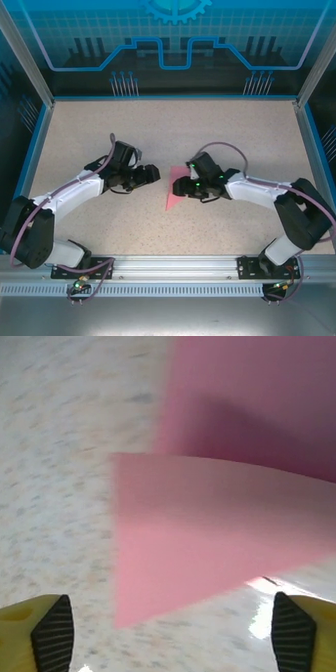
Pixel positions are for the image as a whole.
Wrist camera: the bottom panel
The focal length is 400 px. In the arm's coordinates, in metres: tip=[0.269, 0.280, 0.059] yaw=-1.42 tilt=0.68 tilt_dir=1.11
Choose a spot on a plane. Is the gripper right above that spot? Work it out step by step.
Plane: pixel (248, 523)
Spot straight below the gripper: (256, 556)
Error right in the picture ≈ -0.002 m
Error up in the picture ≈ 0.010 m
Picture right, in the arm's axes = (cos(yaw), sin(yaw)) = (cos(-1.42), sin(-1.42)) = (0.150, -0.989)
Picture up, in the arm's axes = (-sin(yaw), cos(yaw)) = (0.989, 0.150)
Move = error right × picture right + error up × picture up = -0.002 × (0.150, -0.989) + 0.010 × (0.989, 0.150) = (0.010, 0.003) m
Target = tip + move = (0.269, 0.280) + (0.010, 0.003) = (0.279, 0.283) m
Distance to move = √(0.010² + 0.003²) = 0.010 m
Lined up (within 0.02 m)? 0.010 < 0.02, so yes
